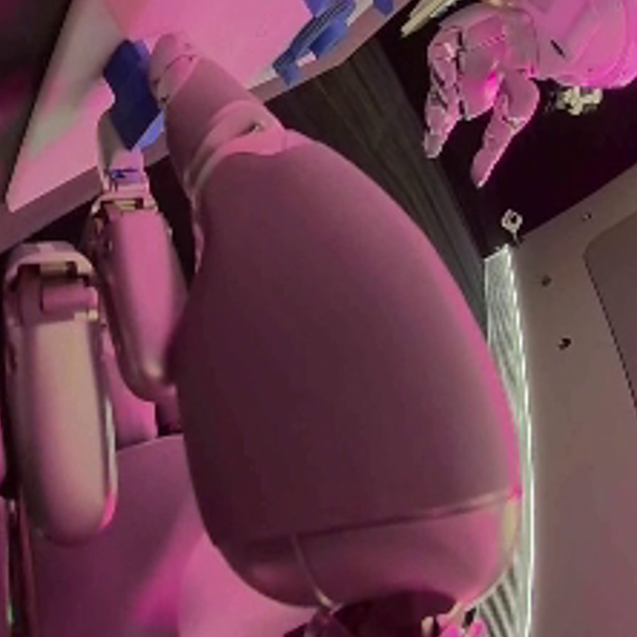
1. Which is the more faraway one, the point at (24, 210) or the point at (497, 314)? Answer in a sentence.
Measured from the camera, the farther of the point at (24, 210) and the point at (497, 314) is the point at (497, 314).
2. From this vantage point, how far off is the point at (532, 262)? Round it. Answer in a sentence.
The point at (532, 262) appears at a camera distance of 9 feet.
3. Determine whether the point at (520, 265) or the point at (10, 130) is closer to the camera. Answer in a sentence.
In this photo, of the point at (520, 265) and the point at (10, 130), the one closer to the camera is the point at (10, 130).
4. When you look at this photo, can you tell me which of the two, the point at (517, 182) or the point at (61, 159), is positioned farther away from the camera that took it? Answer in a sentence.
Between the point at (61, 159) and the point at (517, 182), the one that lies farther from the camera is the point at (517, 182).
